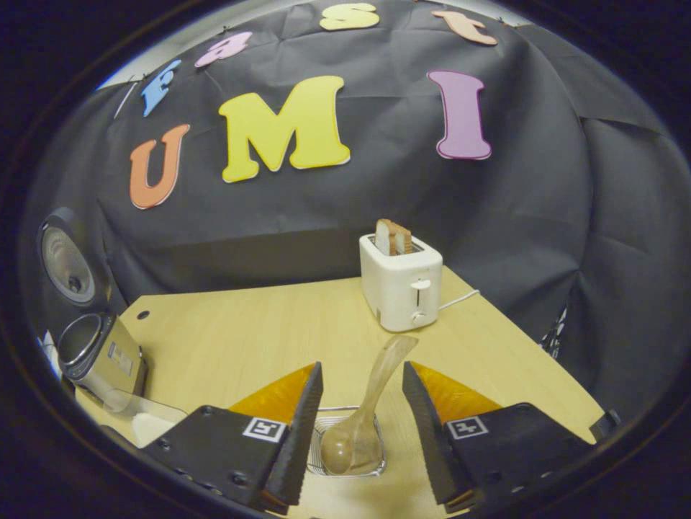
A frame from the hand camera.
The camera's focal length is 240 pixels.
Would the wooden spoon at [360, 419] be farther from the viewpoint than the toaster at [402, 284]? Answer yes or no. no
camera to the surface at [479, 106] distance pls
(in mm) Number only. 409
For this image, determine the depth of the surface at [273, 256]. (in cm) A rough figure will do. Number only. 65
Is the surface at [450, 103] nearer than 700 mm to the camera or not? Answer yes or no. yes
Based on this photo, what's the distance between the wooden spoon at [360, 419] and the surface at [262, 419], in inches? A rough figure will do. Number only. 6
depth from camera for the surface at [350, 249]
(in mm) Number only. 638
